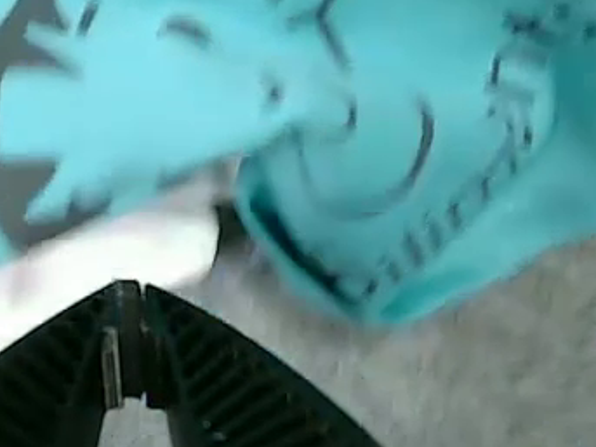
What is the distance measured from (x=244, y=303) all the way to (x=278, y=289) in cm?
1.0

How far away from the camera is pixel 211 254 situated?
0.203 metres

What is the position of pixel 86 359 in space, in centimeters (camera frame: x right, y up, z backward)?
(-3.0, -1.9, -11.0)

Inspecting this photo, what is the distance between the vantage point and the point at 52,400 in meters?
0.100

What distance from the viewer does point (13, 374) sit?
10.3 cm

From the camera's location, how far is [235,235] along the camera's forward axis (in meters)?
0.211

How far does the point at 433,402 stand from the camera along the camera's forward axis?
237mm

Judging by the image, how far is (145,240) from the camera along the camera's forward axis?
0.630ft

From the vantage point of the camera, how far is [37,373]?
0.345ft

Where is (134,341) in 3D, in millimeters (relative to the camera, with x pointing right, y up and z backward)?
(-25, -19, -123)

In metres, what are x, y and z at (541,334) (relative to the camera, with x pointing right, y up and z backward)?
(0.067, -0.031, -0.238)

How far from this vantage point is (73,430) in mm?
99

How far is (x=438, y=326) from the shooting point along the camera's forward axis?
0.231 meters
